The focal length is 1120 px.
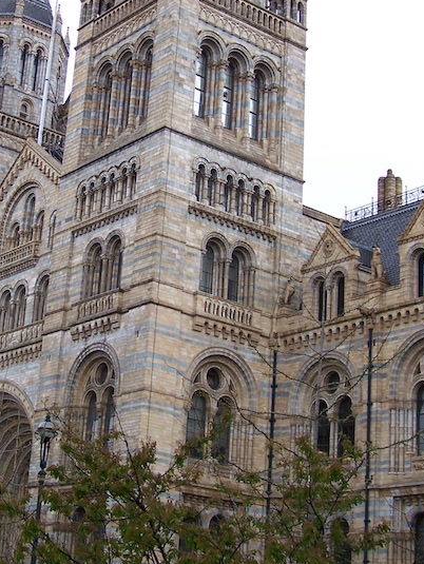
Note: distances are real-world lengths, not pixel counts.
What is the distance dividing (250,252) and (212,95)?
621cm

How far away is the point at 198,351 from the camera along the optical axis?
127ft

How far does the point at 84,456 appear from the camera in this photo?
17.3 meters

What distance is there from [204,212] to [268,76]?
7664mm

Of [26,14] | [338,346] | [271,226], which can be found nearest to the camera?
[338,346]

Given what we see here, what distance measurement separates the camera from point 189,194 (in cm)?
3975

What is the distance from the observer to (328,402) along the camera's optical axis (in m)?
38.6

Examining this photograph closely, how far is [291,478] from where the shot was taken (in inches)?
1399

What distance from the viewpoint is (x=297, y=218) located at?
143ft

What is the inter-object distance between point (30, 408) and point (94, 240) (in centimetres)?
737

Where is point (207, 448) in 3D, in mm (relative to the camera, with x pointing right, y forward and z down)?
(-80, 17778, 2598)

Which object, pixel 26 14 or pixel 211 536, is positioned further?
pixel 26 14

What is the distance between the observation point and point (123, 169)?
41.3 m

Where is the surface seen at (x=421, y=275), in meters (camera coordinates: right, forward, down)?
(6.84, 37.30, -0.22)

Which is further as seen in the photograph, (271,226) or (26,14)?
(26,14)

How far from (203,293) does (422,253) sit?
25.0 ft

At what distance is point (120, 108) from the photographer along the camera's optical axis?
44.0 metres

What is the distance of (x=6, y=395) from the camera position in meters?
46.6

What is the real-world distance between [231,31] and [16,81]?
62.9ft

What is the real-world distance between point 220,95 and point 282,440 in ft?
42.6

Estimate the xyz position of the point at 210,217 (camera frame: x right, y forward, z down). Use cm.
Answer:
(-6, 4034, -231)

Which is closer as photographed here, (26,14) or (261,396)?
(261,396)

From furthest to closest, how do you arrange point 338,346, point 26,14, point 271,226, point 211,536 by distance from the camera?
point 26,14 > point 271,226 > point 338,346 > point 211,536
